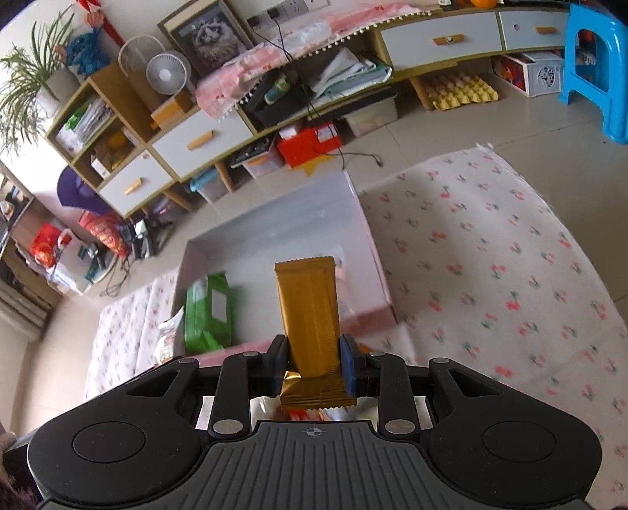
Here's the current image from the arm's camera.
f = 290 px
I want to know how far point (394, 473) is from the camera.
It's roughly 4.3 centimetres from the lens.
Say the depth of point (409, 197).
Looks like 33.6 centimetres.
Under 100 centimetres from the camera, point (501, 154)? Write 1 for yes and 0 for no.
1
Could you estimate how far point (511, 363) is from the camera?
Point (511, 363) sits about 19.1 centimetres away.
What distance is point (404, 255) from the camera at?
The camera is 29.5 centimetres from point (404, 255).
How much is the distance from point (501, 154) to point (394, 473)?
Somewhere around 94.1 centimetres.
